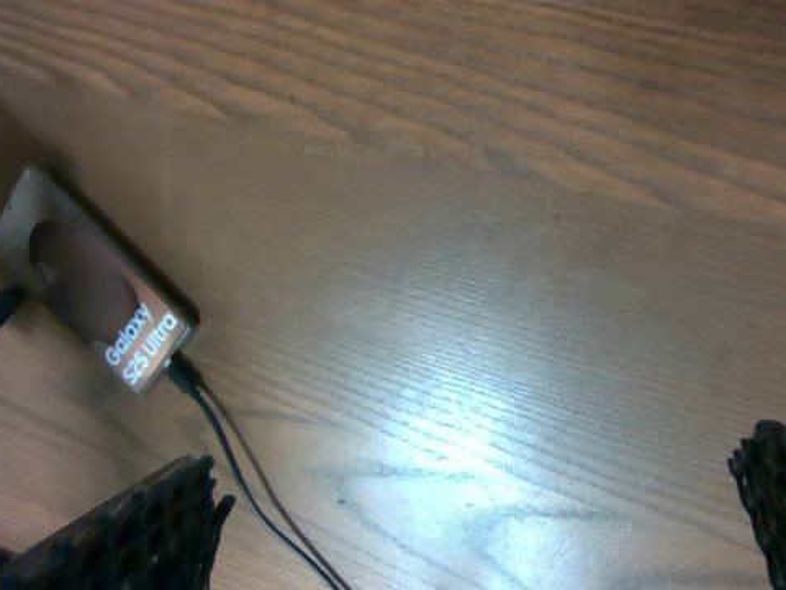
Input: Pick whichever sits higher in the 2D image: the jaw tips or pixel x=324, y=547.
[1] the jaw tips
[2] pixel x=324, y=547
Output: [1] the jaw tips
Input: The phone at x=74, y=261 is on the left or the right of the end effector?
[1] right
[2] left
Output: [2] left
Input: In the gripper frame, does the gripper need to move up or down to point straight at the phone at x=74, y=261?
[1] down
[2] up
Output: [1] down
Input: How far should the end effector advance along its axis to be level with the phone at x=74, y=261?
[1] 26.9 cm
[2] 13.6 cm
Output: [1] 26.9 cm
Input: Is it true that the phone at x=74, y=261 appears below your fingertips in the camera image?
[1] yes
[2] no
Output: [2] no
